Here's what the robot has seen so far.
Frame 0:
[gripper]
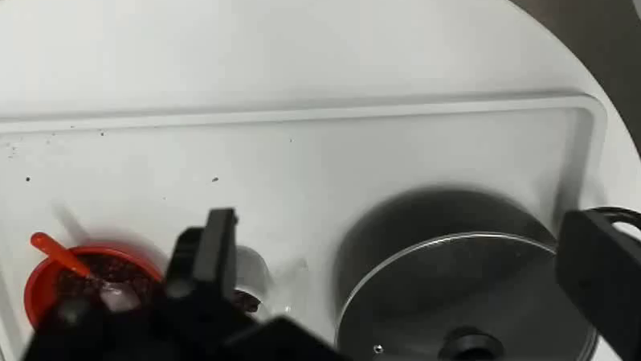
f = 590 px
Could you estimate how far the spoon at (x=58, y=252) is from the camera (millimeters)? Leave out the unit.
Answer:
589
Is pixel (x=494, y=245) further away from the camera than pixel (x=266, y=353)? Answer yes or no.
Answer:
yes
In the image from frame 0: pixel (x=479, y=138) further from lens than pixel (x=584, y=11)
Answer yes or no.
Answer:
no
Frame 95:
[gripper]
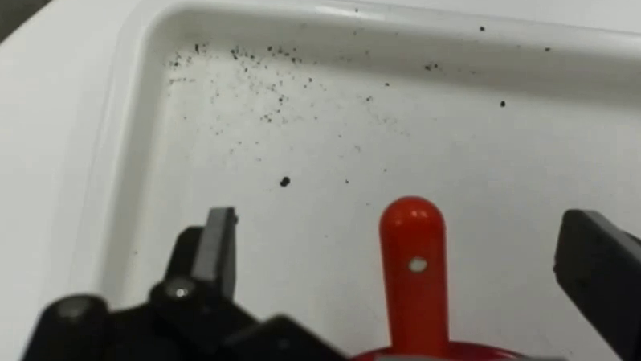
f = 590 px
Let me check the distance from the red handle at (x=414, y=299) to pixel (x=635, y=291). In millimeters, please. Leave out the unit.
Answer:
52
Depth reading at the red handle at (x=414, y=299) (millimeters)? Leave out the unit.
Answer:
162
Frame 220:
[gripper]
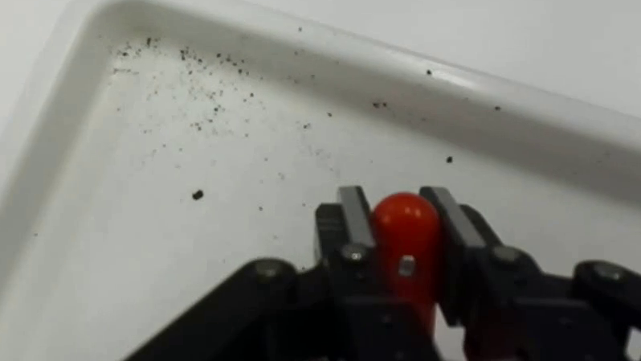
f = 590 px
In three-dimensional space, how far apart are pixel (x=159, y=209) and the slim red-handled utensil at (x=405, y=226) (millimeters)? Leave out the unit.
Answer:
120
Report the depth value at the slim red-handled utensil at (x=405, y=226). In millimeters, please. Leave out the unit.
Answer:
153
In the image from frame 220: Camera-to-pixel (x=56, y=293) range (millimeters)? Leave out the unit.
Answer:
231
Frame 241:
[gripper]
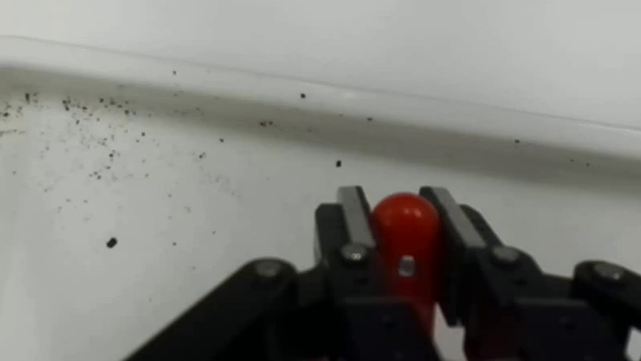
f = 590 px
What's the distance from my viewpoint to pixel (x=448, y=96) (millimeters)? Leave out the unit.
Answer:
254
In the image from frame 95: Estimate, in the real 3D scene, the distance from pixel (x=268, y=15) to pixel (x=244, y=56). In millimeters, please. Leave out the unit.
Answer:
27
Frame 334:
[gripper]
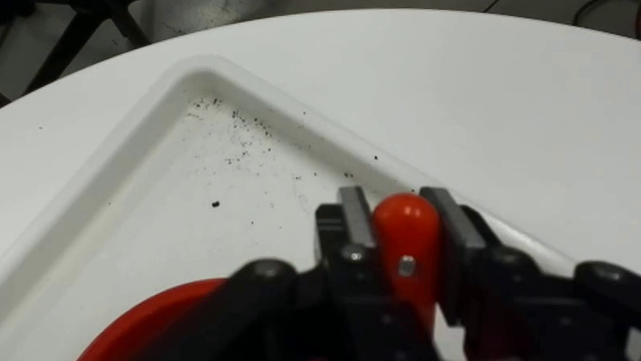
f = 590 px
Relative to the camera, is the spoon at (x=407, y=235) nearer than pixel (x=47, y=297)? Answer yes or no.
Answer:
yes
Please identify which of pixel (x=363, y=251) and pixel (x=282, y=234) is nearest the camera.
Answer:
pixel (x=363, y=251)
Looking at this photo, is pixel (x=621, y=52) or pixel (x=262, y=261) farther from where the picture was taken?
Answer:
pixel (x=621, y=52)
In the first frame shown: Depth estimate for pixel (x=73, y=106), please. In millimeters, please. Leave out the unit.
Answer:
572
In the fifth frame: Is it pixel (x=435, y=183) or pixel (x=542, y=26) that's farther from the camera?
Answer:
pixel (x=542, y=26)
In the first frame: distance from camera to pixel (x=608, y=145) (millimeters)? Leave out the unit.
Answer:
611
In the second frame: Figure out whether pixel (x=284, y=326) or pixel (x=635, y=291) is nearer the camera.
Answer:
pixel (x=284, y=326)
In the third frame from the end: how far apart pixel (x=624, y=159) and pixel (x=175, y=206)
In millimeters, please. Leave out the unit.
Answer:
166
